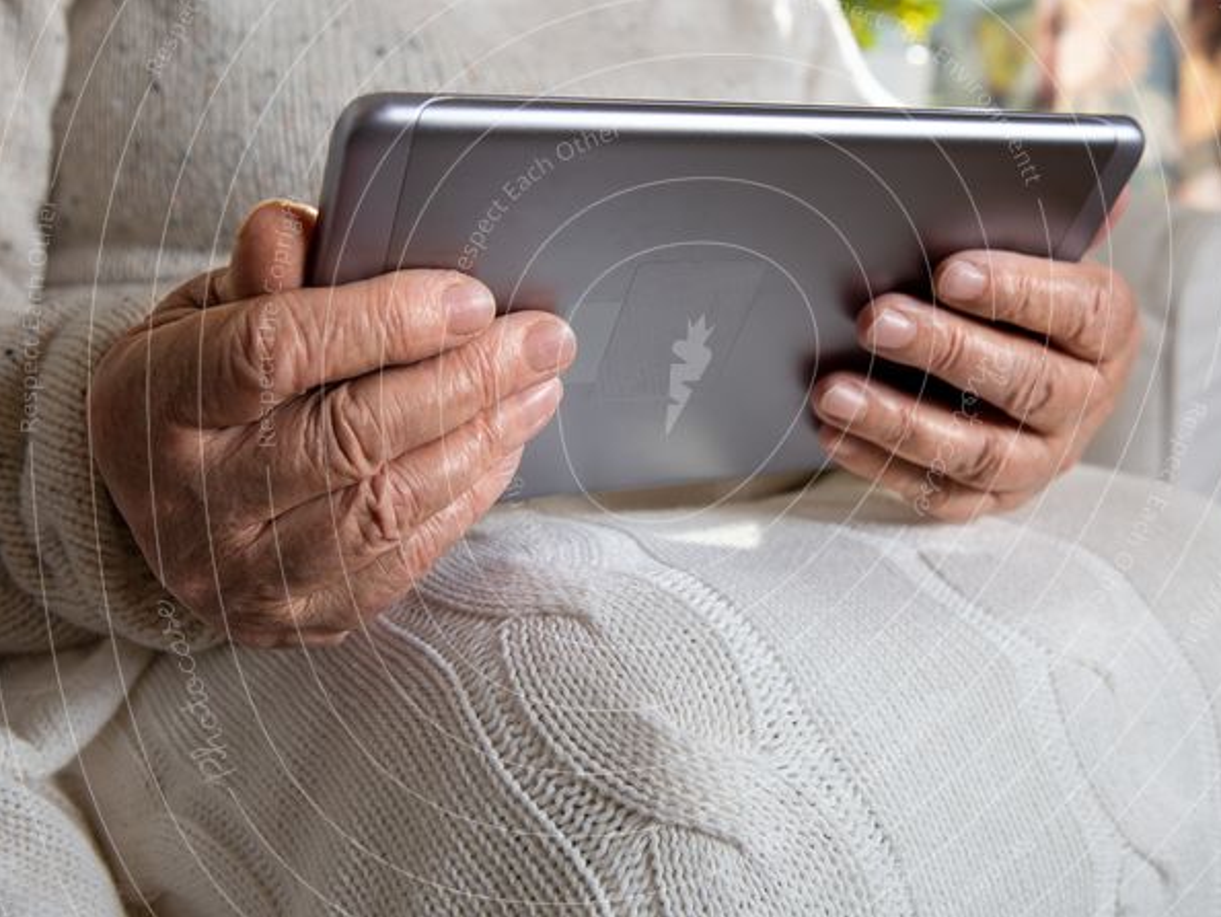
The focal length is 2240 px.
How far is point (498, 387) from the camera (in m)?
0.607
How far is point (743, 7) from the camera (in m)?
0.847
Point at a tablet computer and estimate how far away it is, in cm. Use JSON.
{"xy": [697, 249], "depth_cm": 63.5}
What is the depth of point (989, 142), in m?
0.639
